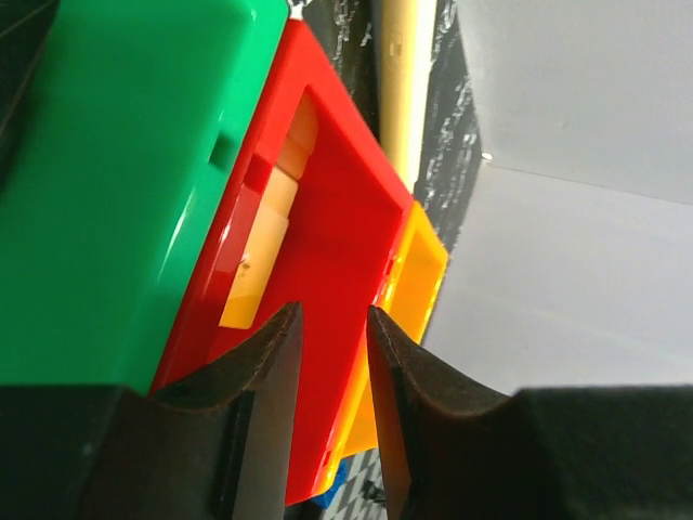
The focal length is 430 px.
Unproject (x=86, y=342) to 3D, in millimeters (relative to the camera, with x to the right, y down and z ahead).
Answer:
(-47, 15, 78)

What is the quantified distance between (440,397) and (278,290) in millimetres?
139

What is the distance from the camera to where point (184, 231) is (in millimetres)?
78

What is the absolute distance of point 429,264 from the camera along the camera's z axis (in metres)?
0.297

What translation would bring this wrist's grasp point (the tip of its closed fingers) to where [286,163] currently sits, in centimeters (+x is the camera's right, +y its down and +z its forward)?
(-2.0, -6.1, 3.1)

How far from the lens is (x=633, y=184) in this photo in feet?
2.220

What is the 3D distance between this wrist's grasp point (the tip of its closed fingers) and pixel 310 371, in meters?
0.052

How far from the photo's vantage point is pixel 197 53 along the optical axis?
3.12 inches

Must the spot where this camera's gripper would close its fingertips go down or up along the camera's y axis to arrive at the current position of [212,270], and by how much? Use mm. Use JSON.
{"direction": "up", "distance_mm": 17}

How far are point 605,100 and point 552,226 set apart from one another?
0.860 feet

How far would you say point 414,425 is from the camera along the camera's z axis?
63mm

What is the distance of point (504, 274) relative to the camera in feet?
2.419

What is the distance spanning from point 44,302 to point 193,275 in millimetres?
30

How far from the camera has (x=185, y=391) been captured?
0.073 metres

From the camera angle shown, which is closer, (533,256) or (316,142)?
(316,142)

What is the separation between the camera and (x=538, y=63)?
1.597 feet

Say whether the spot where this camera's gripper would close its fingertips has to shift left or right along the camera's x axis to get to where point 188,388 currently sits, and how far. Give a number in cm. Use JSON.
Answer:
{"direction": "left", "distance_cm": 2.5}

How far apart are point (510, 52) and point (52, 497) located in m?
0.565

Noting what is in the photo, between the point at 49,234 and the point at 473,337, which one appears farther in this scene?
the point at 473,337

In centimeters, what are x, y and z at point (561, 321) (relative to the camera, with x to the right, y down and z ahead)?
(36.5, 9.4, 68.9)

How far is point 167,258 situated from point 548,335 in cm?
72.9

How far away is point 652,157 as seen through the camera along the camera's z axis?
23.43 inches

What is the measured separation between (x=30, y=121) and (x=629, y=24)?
0.495m

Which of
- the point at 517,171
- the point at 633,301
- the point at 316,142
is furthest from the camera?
the point at 517,171

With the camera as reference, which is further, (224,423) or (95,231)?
(95,231)

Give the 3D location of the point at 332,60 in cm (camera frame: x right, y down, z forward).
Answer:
(-0.3, -11.9, 24.8)

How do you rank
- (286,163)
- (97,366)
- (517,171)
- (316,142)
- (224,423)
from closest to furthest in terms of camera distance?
(224,423) → (97,366) → (316,142) → (286,163) → (517,171)
